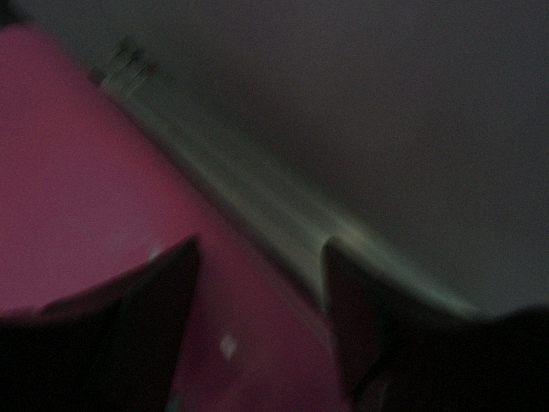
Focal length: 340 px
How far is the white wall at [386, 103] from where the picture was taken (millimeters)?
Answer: Maybe 214 mm.
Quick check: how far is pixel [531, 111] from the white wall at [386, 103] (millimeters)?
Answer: That's roughly 79 mm.
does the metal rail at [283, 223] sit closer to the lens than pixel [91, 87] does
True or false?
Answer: False.
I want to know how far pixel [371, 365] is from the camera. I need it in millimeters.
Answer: I'd say 82 mm.
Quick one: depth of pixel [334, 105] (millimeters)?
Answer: About 254 mm from the camera.
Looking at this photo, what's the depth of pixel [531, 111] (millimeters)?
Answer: It's about 157 mm away.
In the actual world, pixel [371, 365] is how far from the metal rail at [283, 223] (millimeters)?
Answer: Around 300 mm.
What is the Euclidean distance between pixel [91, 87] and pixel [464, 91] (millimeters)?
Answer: My estimate is 214 mm.
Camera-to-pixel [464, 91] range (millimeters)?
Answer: It's about 172 mm away.
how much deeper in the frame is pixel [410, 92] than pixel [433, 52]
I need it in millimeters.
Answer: The gap is 29 mm.
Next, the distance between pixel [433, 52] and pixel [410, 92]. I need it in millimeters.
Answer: 31 mm or so.
